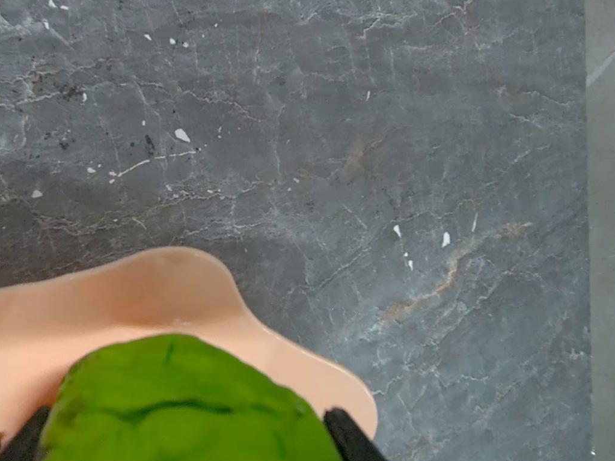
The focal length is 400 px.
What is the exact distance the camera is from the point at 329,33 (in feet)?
0.859

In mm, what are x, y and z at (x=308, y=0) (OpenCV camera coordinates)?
(-1, -134, 251)

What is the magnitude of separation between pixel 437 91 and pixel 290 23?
0.130m

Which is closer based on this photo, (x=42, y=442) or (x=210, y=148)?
(x=42, y=442)

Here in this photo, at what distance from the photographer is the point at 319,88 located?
257 mm

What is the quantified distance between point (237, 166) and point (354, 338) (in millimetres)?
128

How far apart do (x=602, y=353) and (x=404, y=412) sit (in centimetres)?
24.2

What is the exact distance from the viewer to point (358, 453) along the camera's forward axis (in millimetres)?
86

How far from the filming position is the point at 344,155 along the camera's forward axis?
0.270 m

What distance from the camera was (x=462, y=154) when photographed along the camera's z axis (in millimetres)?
340

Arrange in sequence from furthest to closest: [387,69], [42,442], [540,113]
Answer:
[540,113], [387,69], [42,442]

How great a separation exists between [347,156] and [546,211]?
0.215 m

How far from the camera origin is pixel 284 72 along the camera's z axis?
0.241m

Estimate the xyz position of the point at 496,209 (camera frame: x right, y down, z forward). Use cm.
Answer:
(13.7, -1.7, 36.4)

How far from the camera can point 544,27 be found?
16.02 inches

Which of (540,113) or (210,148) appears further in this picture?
(540,113)

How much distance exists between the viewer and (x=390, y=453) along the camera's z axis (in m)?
0.297

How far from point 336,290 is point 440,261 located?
94mm

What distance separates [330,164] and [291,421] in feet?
0.654

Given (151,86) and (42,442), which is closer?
(42,442)

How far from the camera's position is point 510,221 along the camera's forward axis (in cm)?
37.5

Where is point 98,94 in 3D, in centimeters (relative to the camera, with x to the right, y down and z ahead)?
(-10.0, -6.2, 17.4)

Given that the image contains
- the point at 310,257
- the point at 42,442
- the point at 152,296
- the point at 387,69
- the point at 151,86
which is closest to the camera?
the point at 42,442
